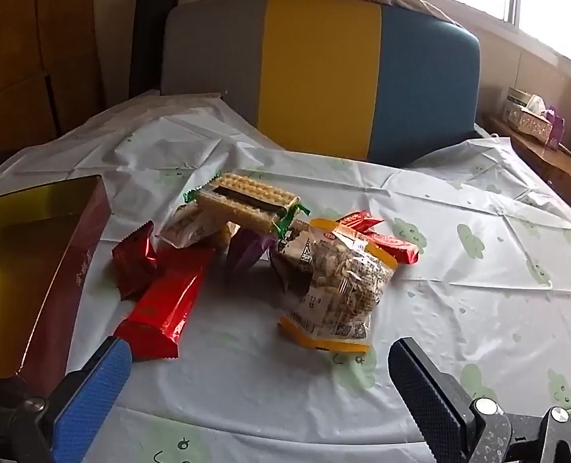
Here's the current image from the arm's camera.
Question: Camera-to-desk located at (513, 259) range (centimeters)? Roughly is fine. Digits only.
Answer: 34

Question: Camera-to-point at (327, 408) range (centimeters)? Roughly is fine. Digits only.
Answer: 19

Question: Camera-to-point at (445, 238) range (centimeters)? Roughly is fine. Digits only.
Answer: 36

